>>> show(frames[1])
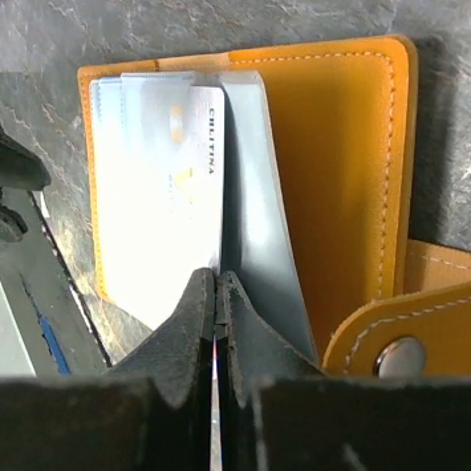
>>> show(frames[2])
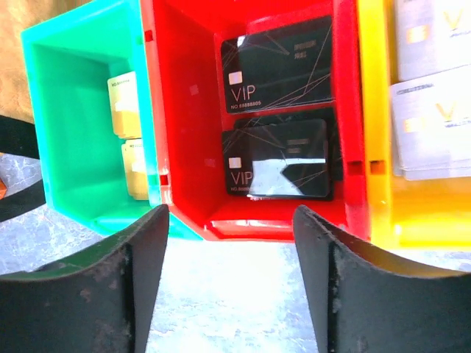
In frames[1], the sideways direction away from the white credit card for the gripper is right.
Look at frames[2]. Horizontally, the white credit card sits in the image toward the right.
